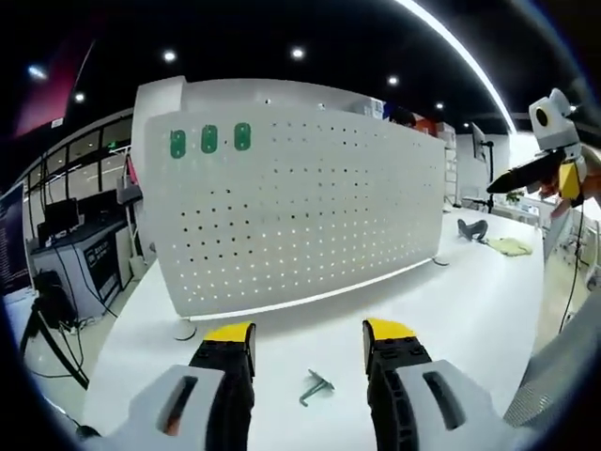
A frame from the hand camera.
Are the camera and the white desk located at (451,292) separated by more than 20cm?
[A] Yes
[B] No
A
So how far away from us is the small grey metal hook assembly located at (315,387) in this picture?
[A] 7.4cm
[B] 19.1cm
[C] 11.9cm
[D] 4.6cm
B
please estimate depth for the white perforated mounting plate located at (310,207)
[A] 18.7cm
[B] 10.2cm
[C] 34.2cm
C
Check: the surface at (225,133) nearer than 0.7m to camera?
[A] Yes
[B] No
A
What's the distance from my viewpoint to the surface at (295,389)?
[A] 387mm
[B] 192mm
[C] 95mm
B
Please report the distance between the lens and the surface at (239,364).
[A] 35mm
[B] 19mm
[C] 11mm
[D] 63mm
D
